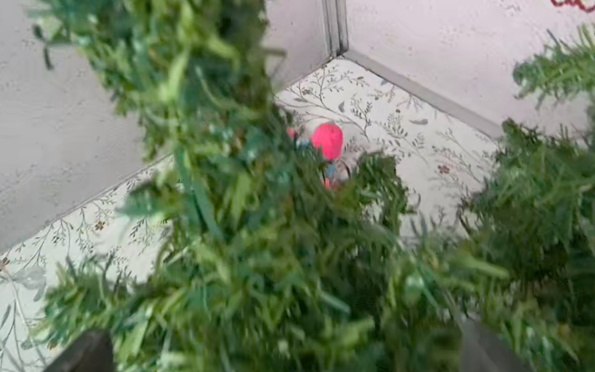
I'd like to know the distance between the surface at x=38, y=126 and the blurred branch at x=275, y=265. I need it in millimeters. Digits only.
597
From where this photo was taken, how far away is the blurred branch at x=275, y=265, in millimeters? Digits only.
122
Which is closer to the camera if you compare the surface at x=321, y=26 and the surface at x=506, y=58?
surface at x=506, y=58
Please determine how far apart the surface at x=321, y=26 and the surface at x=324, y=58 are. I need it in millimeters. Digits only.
64
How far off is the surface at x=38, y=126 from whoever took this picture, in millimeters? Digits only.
592
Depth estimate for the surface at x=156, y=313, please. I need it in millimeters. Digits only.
152
